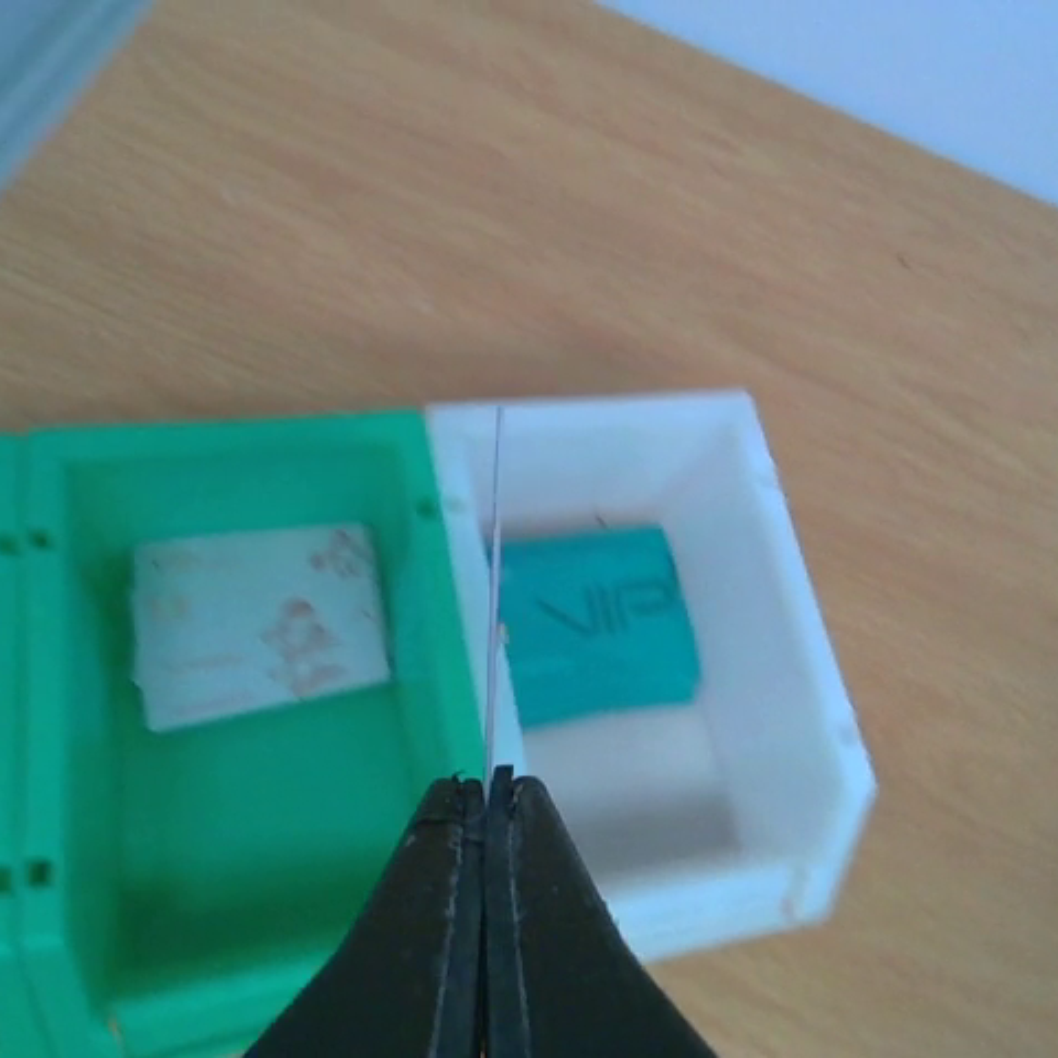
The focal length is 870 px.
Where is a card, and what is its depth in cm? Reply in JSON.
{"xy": [254, 622], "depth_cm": 31.2}
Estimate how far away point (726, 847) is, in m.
0.326
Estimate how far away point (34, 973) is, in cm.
20.8
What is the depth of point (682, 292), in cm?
42.8
